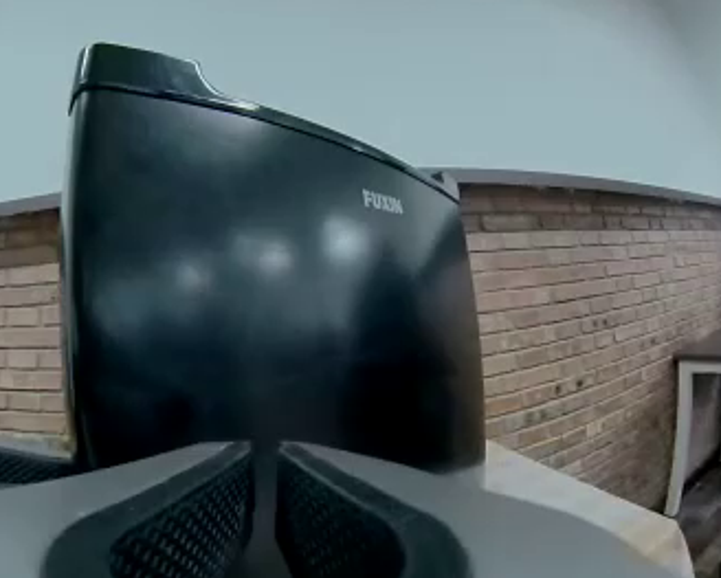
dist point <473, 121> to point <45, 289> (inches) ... 50.6
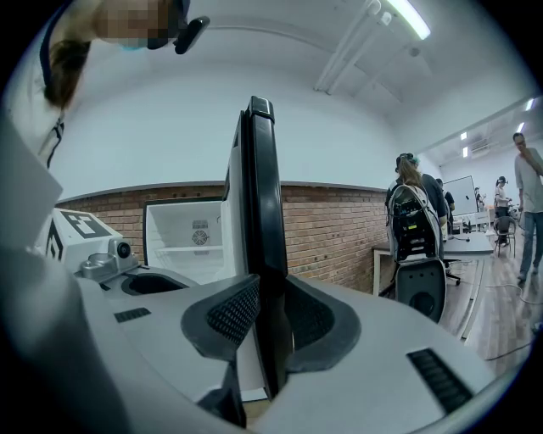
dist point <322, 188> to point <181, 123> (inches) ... 54.6
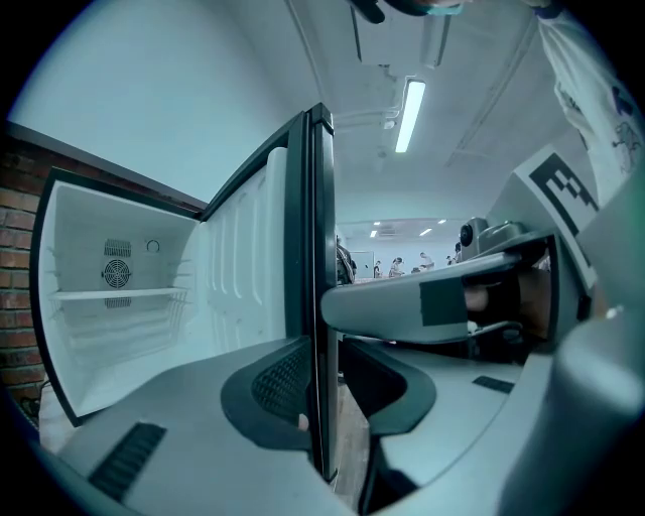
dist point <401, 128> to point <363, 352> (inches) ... 98.6
